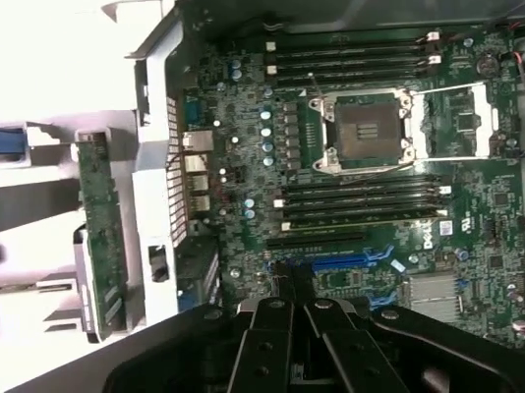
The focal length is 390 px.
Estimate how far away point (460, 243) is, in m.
0.36
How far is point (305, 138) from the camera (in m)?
0.35
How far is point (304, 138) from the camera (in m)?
0.35
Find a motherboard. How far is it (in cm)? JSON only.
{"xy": [353, 157], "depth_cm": 35.0}
